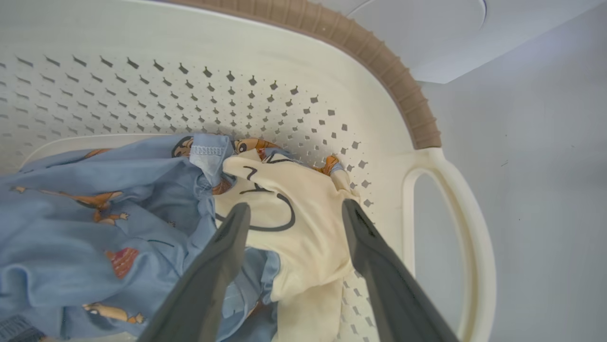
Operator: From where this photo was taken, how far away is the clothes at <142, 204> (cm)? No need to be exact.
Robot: 16 centimetres
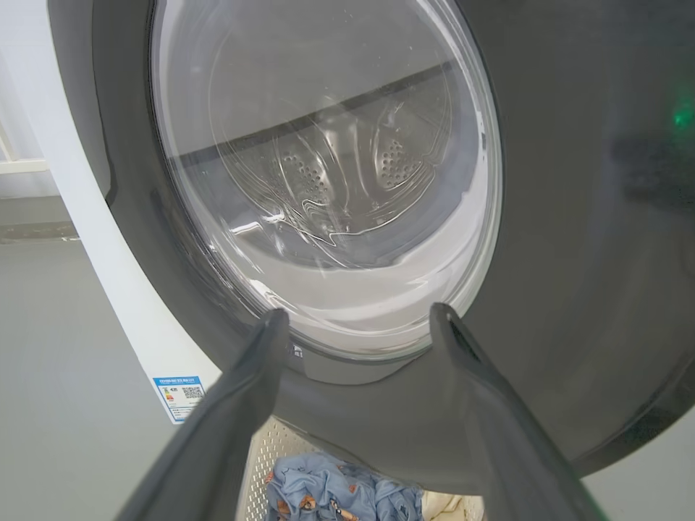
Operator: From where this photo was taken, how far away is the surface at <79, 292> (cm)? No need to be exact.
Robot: 95 centimetres
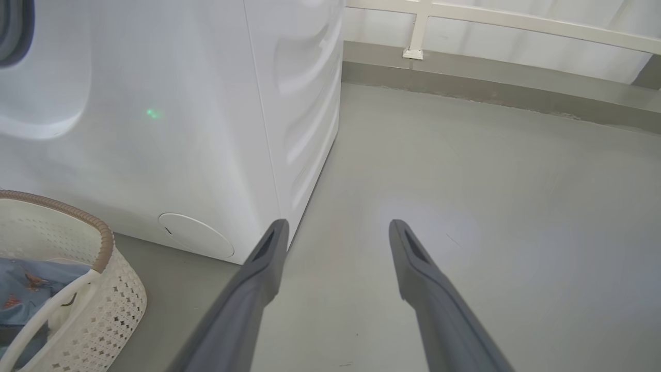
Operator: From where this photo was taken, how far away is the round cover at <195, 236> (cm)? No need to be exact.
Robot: 34 centimetres
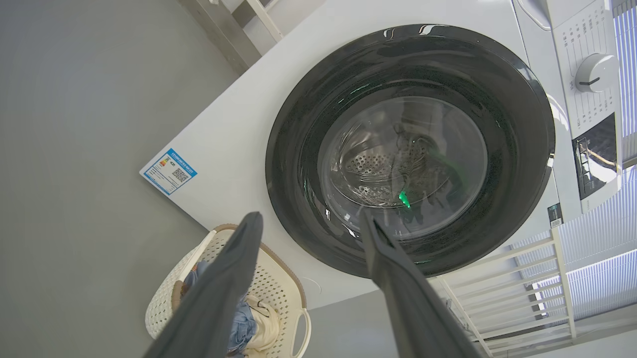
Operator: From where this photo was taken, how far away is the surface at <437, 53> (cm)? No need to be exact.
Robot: 32 centimetres
